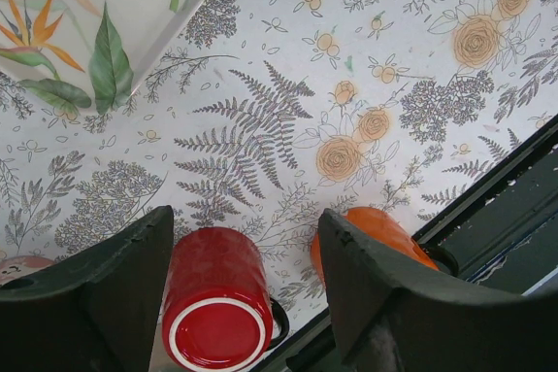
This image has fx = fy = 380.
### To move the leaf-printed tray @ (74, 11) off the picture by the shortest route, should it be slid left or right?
left

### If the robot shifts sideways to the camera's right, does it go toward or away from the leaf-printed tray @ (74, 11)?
away from

